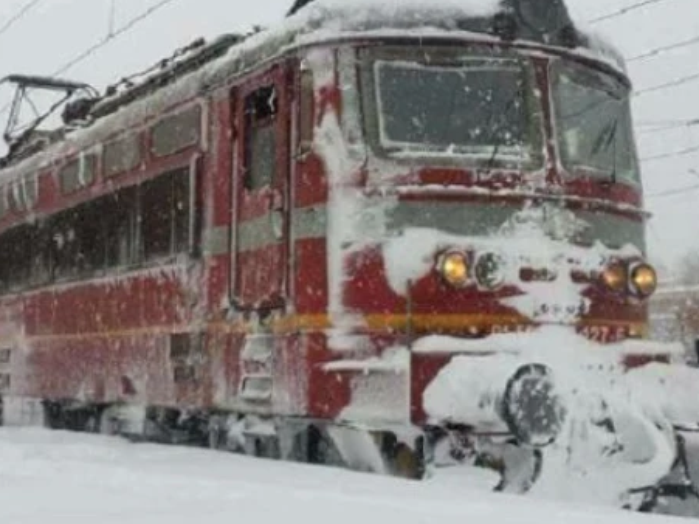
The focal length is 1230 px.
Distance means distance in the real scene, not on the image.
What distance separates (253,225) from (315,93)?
1.03 m

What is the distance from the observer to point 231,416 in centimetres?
865

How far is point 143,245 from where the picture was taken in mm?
9610

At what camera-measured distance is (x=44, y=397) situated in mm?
11679

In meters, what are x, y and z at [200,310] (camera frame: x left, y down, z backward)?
(1.05, 0.35, -8.63)

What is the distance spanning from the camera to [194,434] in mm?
9771

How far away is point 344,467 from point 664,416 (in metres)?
1.90

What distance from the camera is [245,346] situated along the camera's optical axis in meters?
8.03

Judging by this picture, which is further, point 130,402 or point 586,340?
point 130,402

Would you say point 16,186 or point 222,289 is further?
point 16,186

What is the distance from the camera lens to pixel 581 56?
811 centimetres

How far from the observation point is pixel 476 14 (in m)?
7.72

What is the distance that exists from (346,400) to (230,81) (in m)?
2.59

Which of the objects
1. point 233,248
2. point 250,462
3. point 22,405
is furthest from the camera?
point 22,405

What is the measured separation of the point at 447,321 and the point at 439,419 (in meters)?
0.66

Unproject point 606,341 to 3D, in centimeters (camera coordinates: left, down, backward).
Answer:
(-156, 48, -757)

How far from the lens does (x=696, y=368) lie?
7.67m

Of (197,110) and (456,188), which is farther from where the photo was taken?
(197,110)

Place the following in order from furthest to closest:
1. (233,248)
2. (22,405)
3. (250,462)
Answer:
(22,405), (233,248), (250,462)

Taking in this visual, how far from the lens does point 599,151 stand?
26.6ft

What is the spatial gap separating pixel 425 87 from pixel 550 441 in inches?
93.1

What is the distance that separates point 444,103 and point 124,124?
3522mm

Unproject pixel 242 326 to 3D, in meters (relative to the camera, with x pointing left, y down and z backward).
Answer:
(0.71, 0.43, -8.11)
